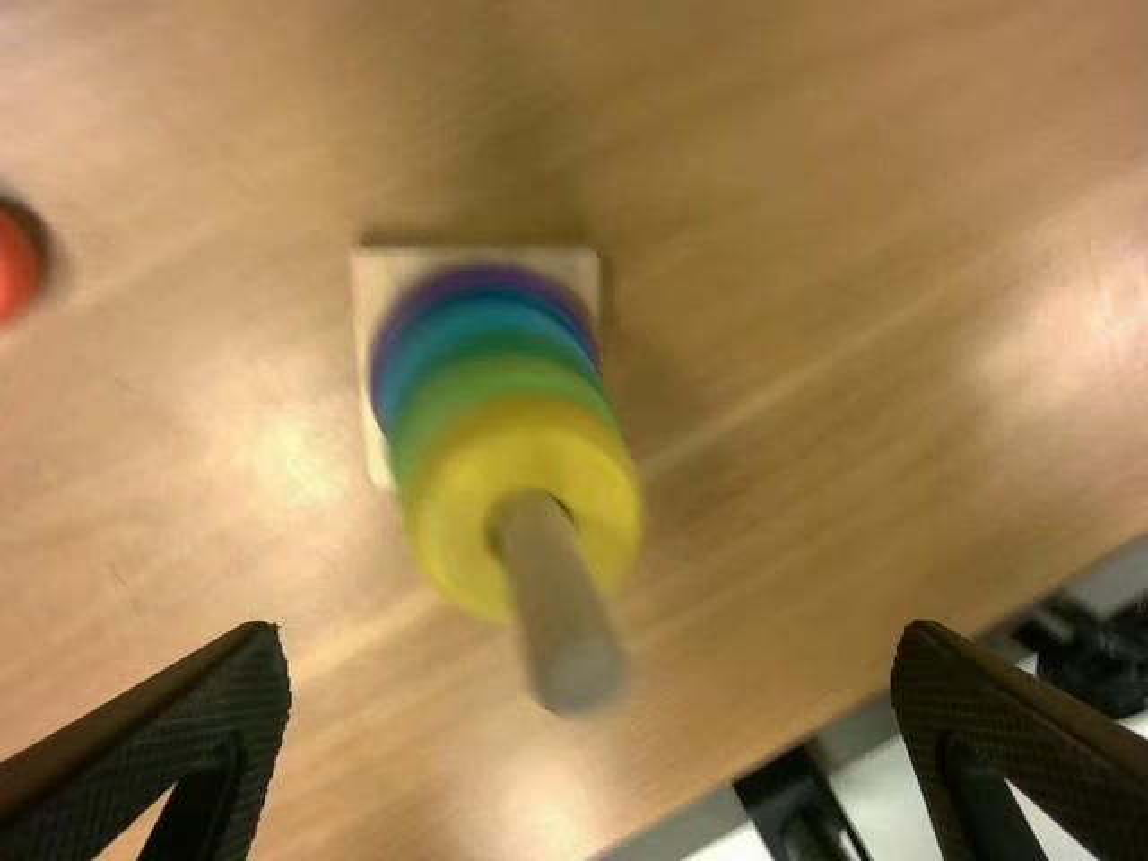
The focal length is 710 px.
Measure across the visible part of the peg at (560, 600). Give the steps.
Real size ≈ 1.4 cm
Edges: (515, 619), (596, 586)
Apparent size = √((596 − 515)² + (619 − 586)²) = 87 px
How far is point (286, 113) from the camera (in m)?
0.228
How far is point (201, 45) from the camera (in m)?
0.217
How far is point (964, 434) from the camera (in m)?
0.330
